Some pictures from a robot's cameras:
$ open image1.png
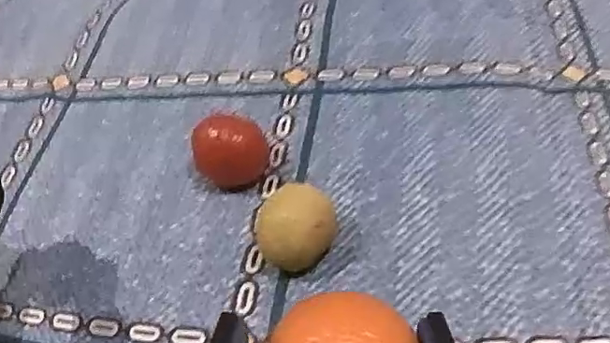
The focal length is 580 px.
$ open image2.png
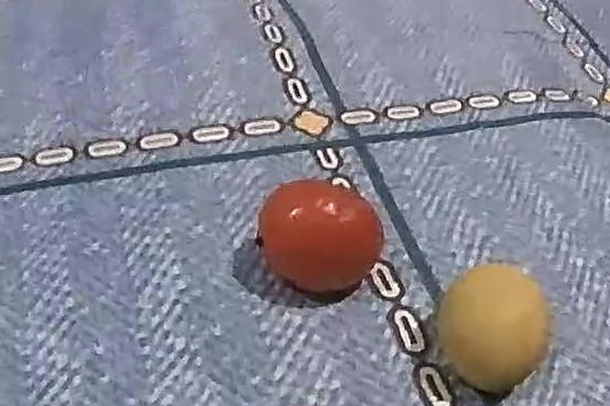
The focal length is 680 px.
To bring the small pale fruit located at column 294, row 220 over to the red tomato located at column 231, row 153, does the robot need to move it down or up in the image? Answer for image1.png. Up
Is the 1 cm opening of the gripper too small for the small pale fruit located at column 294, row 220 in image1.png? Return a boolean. True
